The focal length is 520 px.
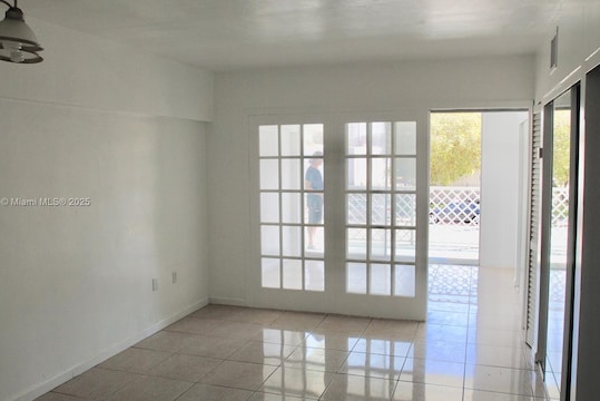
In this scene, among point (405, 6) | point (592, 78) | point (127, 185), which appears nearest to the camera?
point (592, 78)

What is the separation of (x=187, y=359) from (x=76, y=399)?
914mm

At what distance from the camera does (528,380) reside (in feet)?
12.1

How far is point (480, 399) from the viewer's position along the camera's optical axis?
339cm

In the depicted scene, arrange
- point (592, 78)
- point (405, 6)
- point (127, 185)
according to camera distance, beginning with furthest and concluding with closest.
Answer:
point (127, 185)
point (405, 6)
point (592, 78)

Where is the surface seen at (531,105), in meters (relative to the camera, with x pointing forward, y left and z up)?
(4.58, -2.06, 0.85)

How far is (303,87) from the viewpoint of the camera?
5.20 meters

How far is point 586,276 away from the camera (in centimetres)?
234

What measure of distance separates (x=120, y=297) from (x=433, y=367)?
2.59m

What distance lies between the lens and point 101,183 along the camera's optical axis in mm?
4091

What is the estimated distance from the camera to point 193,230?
17.8 ft

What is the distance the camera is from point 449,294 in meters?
6.05

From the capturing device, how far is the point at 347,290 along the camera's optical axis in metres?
5.27

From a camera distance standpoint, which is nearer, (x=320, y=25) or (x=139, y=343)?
(x=320, y=25)

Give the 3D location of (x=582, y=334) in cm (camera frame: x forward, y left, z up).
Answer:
(235, -130, -61)

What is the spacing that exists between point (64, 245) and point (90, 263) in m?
0.32

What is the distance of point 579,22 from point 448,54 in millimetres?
2042

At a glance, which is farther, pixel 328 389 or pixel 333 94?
pixel 333 94

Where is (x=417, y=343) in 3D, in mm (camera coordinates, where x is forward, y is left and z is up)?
(4432, -1016, -1231)

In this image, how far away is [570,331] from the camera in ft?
8.61

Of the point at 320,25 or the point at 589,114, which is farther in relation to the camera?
the point at 320,25

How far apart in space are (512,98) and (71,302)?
13.3ft

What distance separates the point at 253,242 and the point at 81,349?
2.10 metres
